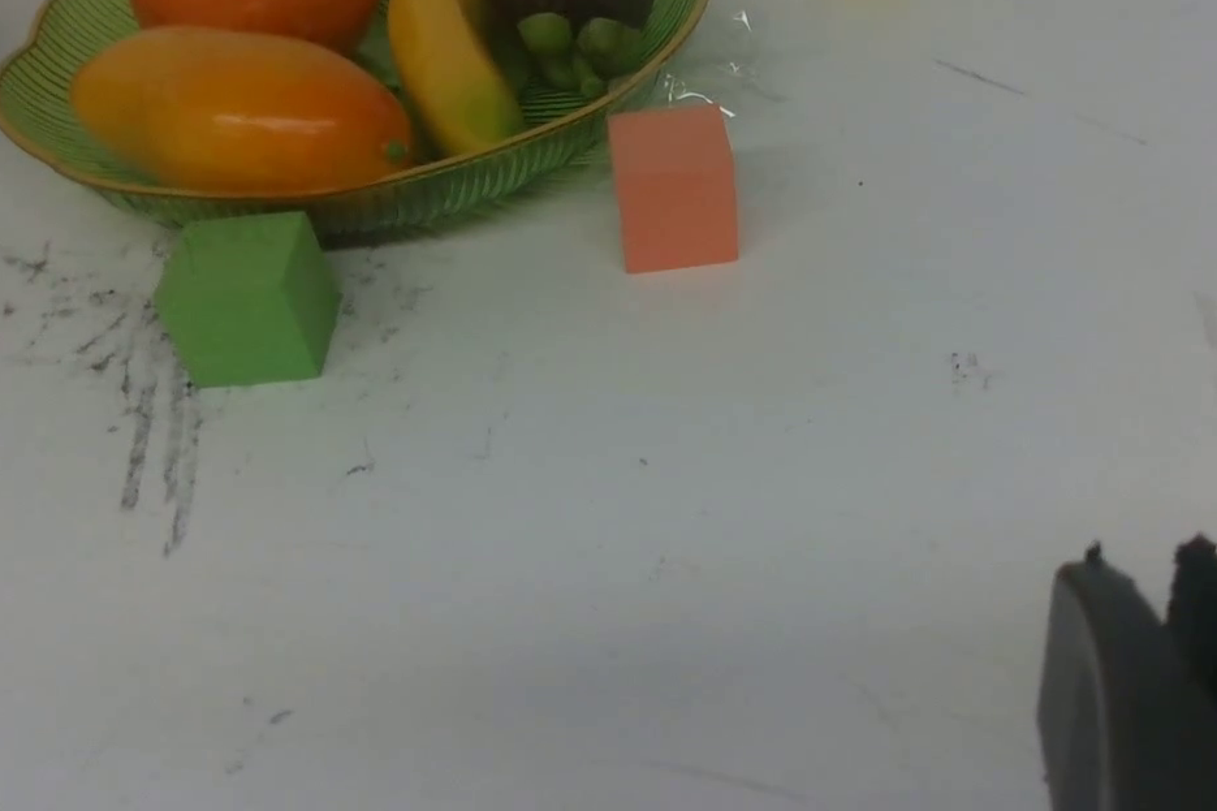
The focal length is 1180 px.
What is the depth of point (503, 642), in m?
0.27
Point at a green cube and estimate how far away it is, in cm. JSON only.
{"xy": [246, 298], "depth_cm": 31.4}
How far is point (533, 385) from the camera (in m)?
0.33
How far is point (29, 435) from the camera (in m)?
0.33
